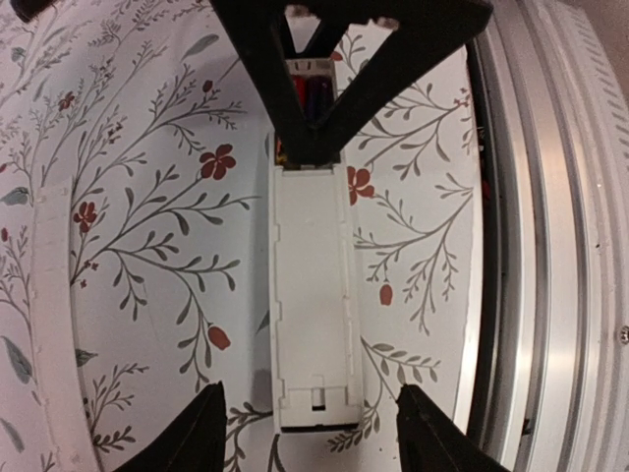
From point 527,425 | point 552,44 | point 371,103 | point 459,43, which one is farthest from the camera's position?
point 552,44

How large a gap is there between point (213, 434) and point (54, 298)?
0.371ft

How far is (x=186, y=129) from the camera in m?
0.15

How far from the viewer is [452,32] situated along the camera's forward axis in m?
0.07

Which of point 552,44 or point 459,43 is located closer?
point 459,43

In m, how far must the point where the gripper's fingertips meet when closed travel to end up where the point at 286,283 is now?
0.04

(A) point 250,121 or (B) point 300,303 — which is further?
(A) point 250,121

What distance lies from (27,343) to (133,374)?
0.227ft

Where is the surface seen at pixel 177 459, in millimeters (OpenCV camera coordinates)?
(-28, 48, 56)

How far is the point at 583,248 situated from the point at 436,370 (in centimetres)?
10.4

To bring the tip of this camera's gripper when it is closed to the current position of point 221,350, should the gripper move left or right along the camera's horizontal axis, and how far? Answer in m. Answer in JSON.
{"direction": "left", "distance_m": 0.036}

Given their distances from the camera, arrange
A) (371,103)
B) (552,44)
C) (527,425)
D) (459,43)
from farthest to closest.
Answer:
(552,44)
(527,425)
(371,103)
(459,43)

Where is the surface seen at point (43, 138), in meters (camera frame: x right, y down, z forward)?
(-0.164, -0.057, 0.155)

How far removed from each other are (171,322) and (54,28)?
0.872ft

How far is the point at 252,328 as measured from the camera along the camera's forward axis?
5.06 inches

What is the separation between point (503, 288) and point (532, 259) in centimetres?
2.1

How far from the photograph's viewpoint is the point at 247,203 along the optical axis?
5.62 inches

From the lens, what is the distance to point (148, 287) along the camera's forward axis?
132mm

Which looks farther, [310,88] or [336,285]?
[310,88]

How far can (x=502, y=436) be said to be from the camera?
0.375ft

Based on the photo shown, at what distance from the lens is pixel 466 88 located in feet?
0.53

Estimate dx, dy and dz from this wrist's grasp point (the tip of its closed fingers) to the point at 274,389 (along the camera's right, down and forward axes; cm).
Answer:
(-1.2, -0.1, 0.5)

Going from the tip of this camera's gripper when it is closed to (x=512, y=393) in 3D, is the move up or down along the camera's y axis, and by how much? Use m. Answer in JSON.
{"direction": "down", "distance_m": 0.021}

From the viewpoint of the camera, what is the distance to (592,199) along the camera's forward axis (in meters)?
0.14

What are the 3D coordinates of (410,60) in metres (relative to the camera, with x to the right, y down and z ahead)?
(0.026, -0.044, 0.077)

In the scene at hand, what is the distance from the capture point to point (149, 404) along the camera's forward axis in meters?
0.12

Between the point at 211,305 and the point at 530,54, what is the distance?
0.804 feet
